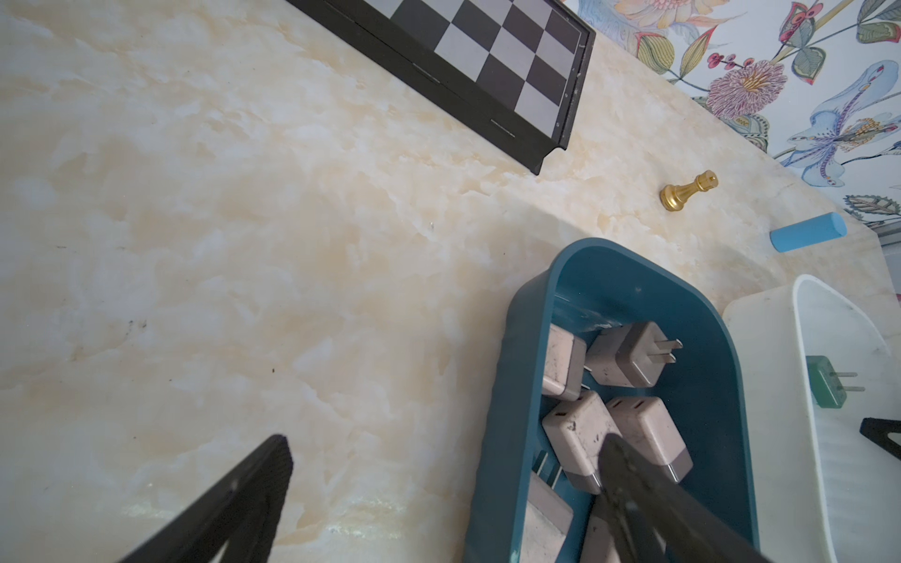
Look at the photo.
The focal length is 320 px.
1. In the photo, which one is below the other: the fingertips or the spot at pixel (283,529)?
the spot at pixel (283,529)
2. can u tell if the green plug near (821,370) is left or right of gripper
right
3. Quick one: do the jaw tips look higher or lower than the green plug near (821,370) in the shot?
lower
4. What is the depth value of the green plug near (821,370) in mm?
318 millimetres
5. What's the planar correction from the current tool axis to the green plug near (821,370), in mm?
right 378 millimetres, down 136 millimetres
